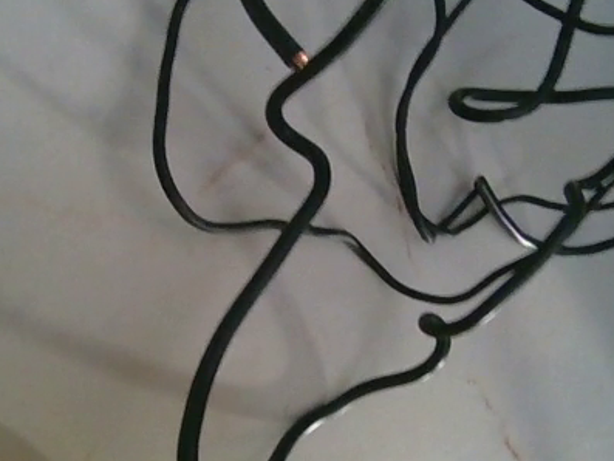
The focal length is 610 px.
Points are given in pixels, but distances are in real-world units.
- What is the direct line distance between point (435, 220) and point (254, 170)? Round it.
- 5 cm
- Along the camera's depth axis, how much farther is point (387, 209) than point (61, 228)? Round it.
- 4 cm
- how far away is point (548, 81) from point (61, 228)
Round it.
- 12 cm
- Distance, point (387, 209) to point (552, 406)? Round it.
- 8 cm
